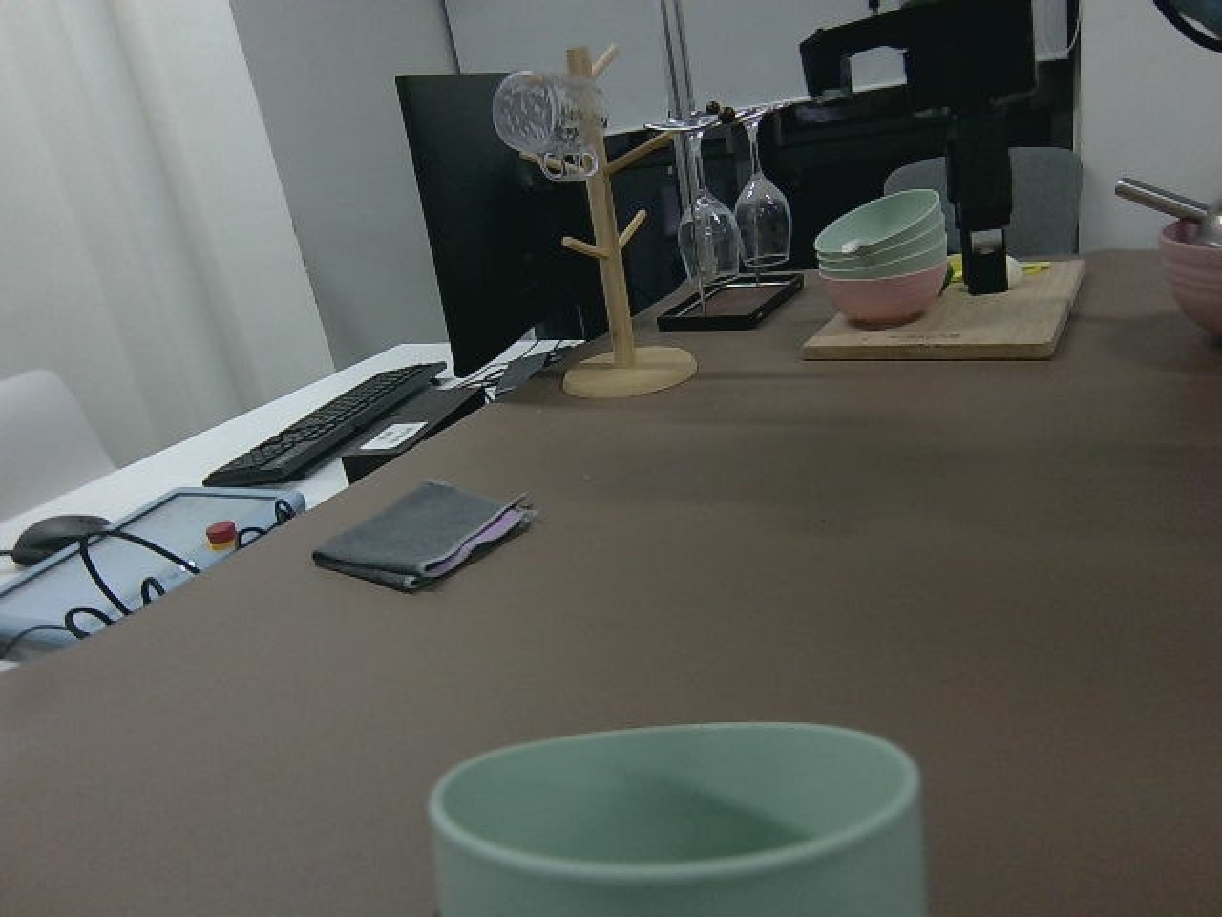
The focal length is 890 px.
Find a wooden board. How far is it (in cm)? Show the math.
Location: (1016, 323)
Edges: (821, 359), (1069, 306)
Size in the image = √((1069 - 821)² + (359 - 306)²) = 254 px
True size ≈ 25.4 cm
Depth = focal length · true size / size in the image = 890 · 25.4 / 254 = 89.0 cm
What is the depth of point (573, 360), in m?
1.080
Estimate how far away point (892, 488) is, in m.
0.627
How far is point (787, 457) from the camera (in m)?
0.707
